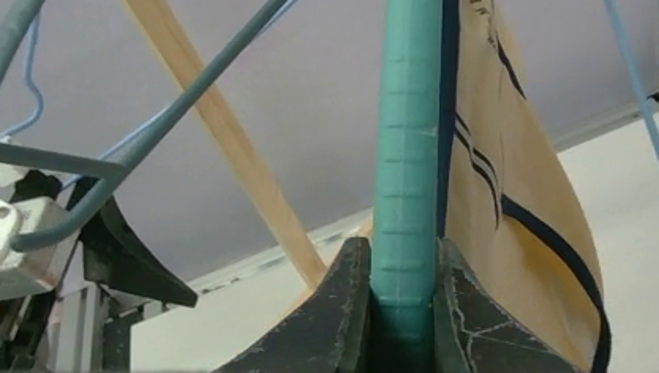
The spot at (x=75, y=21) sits 0.615 metres from the camera.
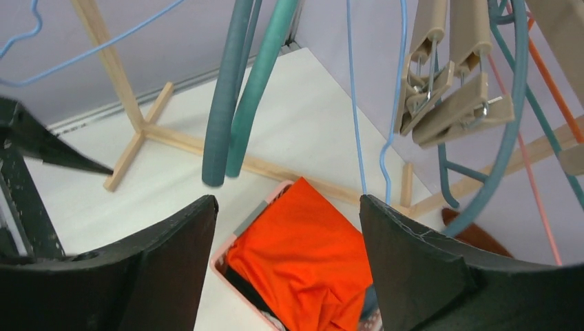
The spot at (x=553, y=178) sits 0.489 metres from the camera.
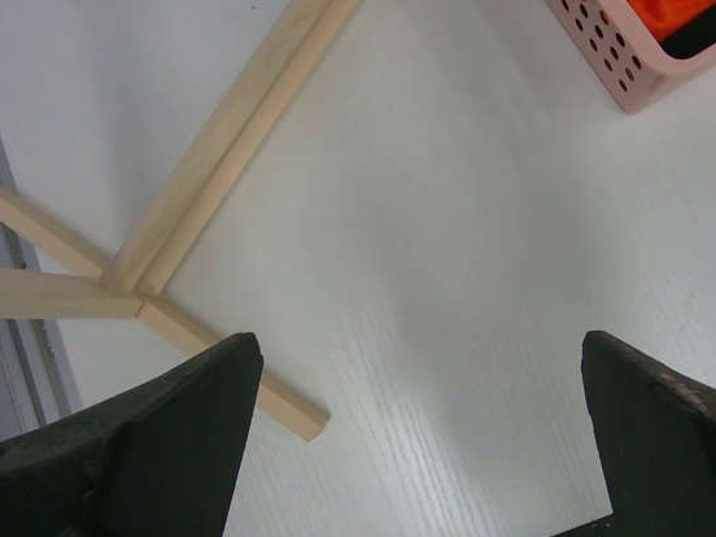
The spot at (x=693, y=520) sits 0.081 metres from the camera.
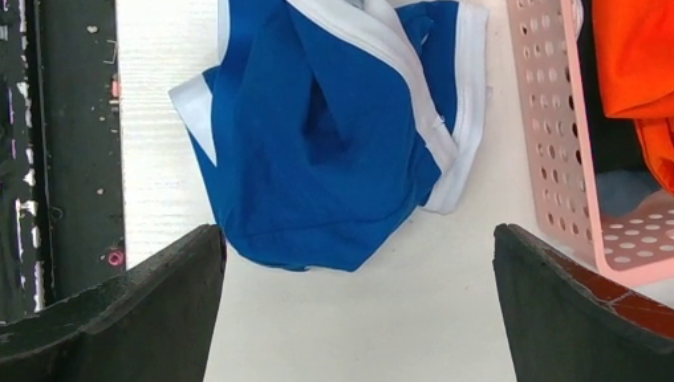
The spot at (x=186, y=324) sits 0.119 metres from the camera.
